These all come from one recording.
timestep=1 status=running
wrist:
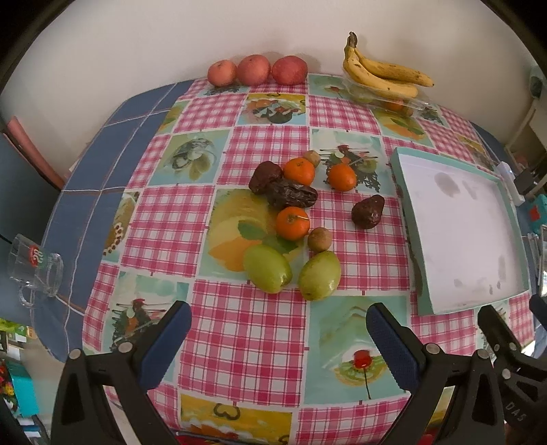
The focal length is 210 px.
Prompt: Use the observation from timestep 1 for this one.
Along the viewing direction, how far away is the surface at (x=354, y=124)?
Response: 30.1 cm

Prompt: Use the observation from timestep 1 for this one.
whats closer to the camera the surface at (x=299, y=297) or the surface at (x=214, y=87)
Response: the surface at (x=299, y=297)

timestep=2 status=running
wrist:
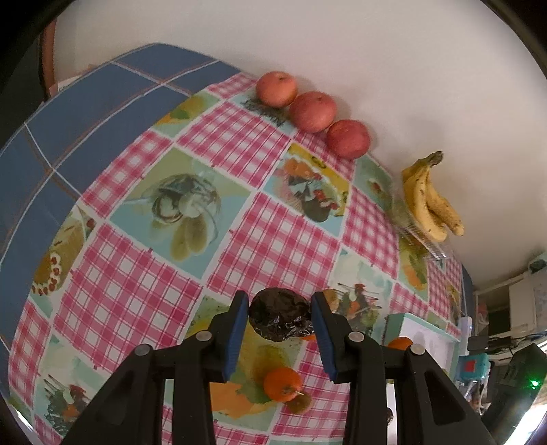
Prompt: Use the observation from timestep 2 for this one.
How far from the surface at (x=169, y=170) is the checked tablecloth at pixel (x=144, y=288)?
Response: 12.9 cm

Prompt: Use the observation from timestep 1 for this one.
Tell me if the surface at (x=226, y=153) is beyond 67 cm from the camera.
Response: no

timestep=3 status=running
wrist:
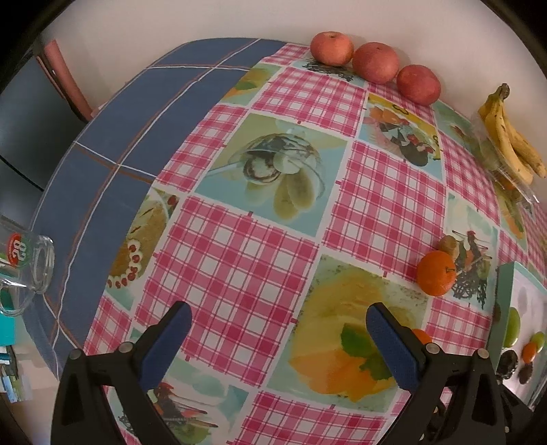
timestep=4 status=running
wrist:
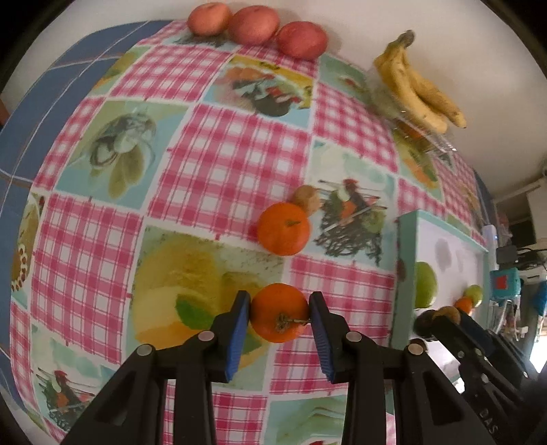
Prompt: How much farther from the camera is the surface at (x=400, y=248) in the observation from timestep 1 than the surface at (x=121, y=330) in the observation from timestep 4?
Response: 10.7 cm

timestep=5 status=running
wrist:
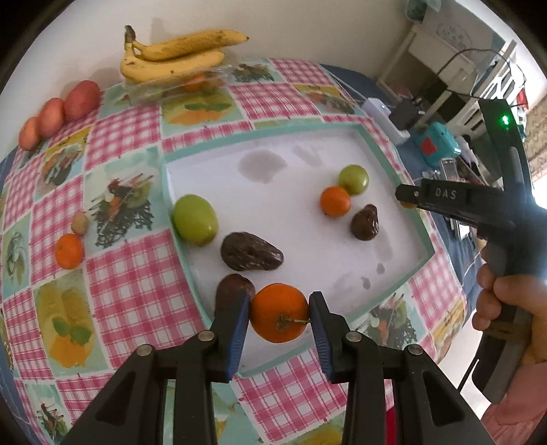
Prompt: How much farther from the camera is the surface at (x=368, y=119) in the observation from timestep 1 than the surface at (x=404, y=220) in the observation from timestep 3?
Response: 13.7 cm

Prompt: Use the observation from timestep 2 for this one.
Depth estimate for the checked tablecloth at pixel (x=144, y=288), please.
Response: 15.8 cm

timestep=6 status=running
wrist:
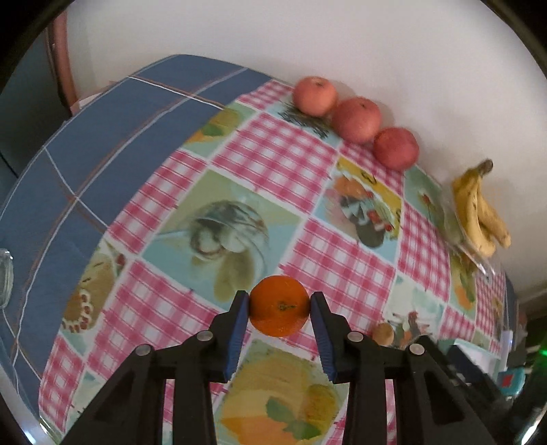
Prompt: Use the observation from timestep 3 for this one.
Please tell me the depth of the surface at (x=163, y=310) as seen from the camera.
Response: 14.9 cm

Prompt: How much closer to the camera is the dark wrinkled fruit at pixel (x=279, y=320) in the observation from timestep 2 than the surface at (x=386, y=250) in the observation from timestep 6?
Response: 11.2 cm

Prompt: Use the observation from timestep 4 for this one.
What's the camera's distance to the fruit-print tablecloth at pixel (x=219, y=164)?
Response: 16.6 cm

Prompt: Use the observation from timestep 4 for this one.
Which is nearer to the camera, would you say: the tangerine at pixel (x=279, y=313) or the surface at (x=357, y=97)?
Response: the tangerine at pixel (x=279, y=313)

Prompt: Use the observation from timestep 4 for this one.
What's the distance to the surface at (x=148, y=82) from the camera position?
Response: 15.5 cm

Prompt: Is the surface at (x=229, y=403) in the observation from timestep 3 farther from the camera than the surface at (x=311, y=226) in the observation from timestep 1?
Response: no

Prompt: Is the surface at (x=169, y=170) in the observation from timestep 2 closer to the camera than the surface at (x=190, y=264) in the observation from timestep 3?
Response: no

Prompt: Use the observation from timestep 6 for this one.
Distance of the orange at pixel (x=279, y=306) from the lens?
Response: 10.8 cm

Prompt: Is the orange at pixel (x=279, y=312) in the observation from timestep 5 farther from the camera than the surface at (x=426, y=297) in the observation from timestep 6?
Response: no

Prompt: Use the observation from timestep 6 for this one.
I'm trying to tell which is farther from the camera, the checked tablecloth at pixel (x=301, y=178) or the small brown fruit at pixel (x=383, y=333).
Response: the checked tablecloth

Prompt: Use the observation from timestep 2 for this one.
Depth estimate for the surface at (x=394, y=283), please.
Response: 29.1 cm

